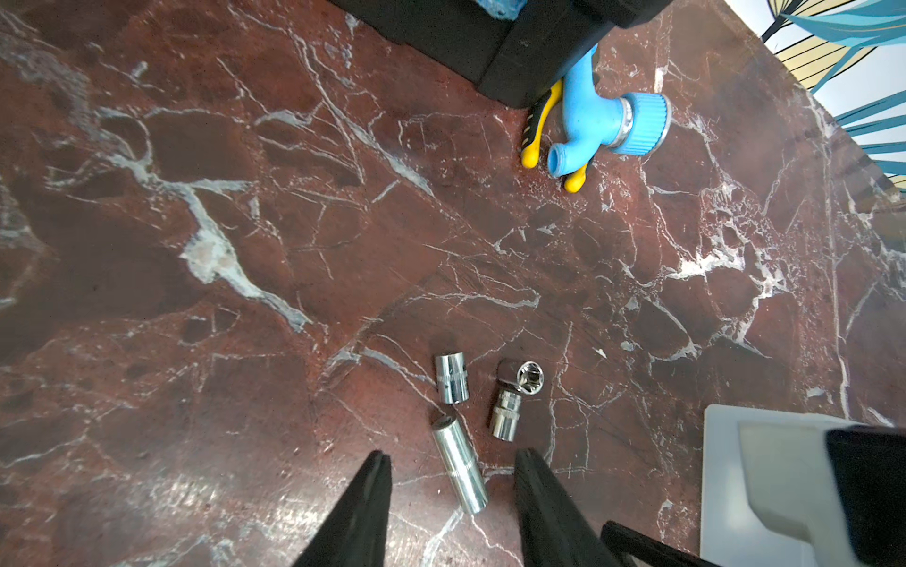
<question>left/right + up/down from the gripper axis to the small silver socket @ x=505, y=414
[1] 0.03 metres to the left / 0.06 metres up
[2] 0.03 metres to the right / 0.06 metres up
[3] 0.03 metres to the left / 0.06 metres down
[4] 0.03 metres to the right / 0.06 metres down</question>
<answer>4</answer>
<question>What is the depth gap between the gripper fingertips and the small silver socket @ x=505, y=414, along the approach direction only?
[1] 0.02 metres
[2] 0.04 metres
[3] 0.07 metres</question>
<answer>3</answer>
